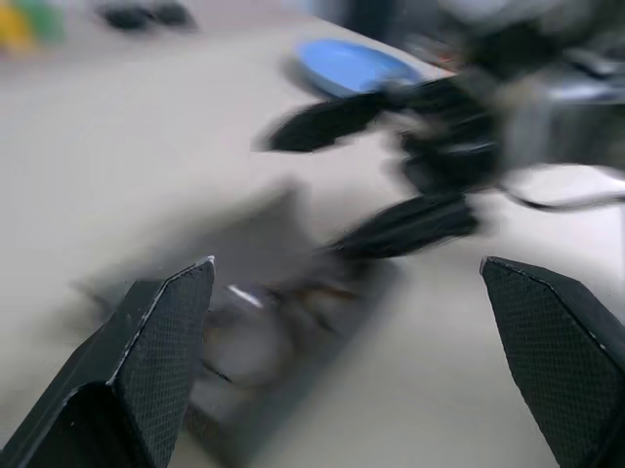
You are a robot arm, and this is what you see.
1. How far back from the lens is the spot at 325,294? Reply in plain English.
Approximately 0.25 m.
2. How far is the spot at 421,178 from where the picture was taken? Reply in plain English.
The spot at 421,178 sits about 0.21 m away.
3. please estimate depth for the spot at 597,445
Reply in plain English.
The spot at 597,445 sits about 0.06 m away.
4. The spot at 607,446 or the spot at 380,225, farther from camera? Reply in plain English.
That would be the spot at 380,225.
5. checking depth order, the spot at 68,362 or the spot at 595,153 nearer the camera? Reply in plain English.
The spot at 68,362, it seems.
6. What's the length of the vector from the spot at 380,225 to the spot at 421,178? Reply in plain English.
That's roughly 0.06 m.
